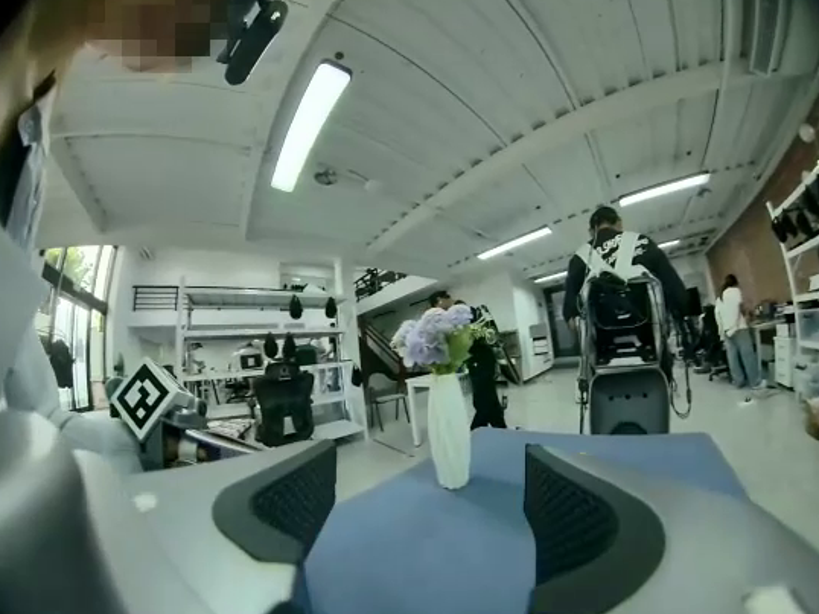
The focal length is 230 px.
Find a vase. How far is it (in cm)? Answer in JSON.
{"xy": [449, 433], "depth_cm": 36.9}
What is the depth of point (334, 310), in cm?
268.8
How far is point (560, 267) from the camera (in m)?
5.06
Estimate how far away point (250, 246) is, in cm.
252.2
